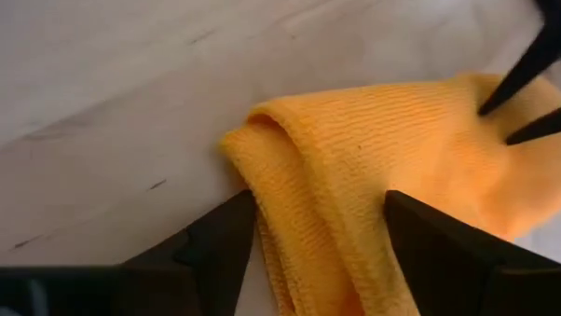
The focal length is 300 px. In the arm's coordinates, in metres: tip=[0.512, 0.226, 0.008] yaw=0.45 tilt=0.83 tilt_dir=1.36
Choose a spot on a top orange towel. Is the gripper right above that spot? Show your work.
Top orange towel: pixel (328, 147)
Going straight down, the gripper lands at: (324, 201)
Offset right in the image ≈ -0.006 m
Offset up in the image ≈ 0.016 m
Image right, in the arm's axes = (cos(yaw), sin(yaw)) = (cos(0.45), sin(0.45)) = (0.900, 0.435)
Image up, in the arm's axes = (-sin(yaw), cos(yaw)) = (-0.435, 0.900)
Move = offset right × image right + offset up × image up = -0.006 × (0.900, 0.435) + 0.016 × (-0.435, 0.900) = (-0.012, 0.012) m
Goal = tip + move = (0.512, 0.226) + (-0.012, 0.012) = (0.500, 0.238) m
Distance to move = √((-0.012)² + 0.012²) = 0.017 m
Lined up (within 0.02 m)? 0.017 < 0.02, so yes
